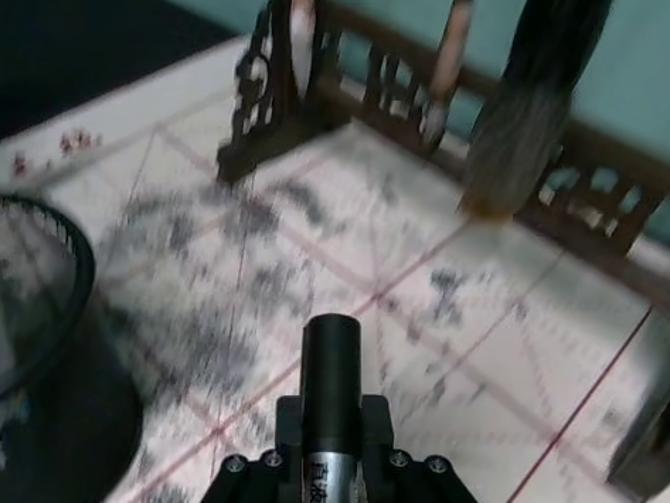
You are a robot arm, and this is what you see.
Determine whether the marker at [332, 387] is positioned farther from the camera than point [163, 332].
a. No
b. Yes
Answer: a
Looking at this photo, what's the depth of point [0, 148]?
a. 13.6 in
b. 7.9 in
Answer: a
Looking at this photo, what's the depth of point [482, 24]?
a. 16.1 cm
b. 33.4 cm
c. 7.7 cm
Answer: b
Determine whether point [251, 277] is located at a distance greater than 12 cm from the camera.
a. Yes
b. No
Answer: a
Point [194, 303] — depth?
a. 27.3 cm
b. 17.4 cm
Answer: a
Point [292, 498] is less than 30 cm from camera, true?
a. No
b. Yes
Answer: b
